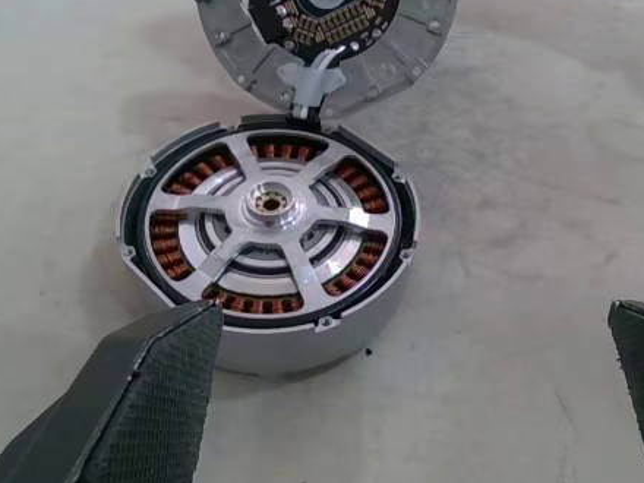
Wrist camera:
The photo places the spoked rotor at pixel (265, 202) at a depth of 15.6 centimetres.
Measured from the camera, the point at (611, 53) is 28.6 centimetres away.
In camera coordinates, the point at (277, 21) has a depth of 17.9 centimetres.
The photo places the point at (529, 199) at a depth of 21.5 centimetres.
Judging by eye, the point at (299, 167) is 17.2 centimetres from the camera.
The point at (318, 429) appears at a camera distance of 15.4 centimetres.
